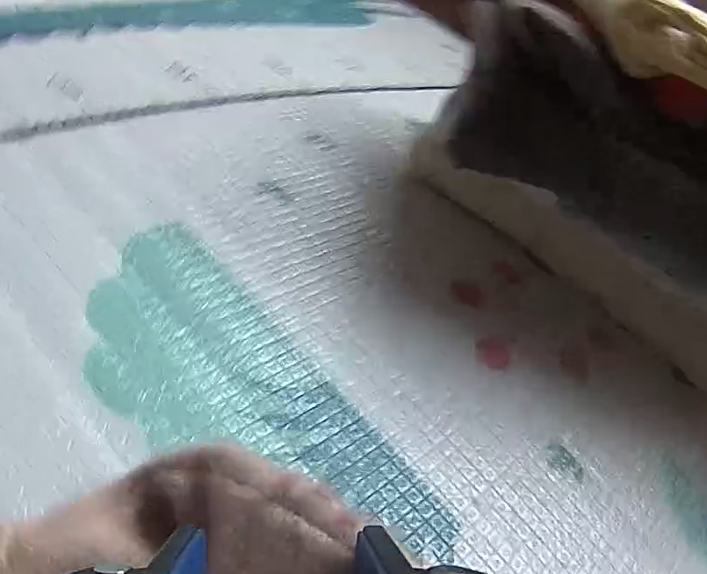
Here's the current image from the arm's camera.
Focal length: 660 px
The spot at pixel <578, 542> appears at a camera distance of 10.5 inches.
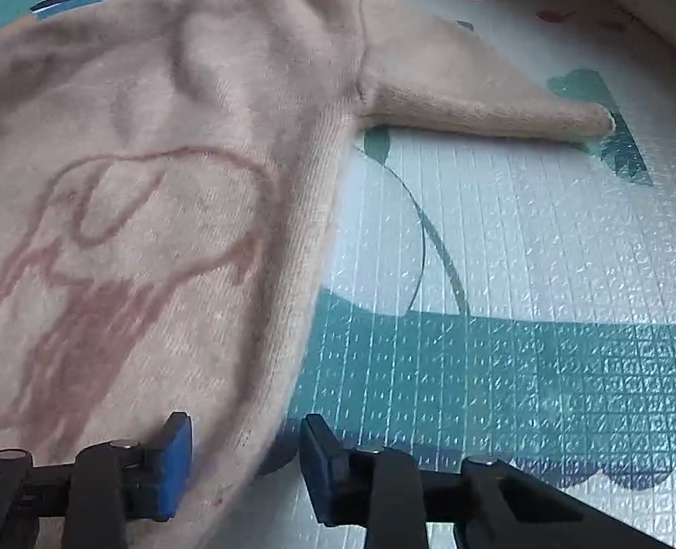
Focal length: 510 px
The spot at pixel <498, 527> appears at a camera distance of 2.6 inches.
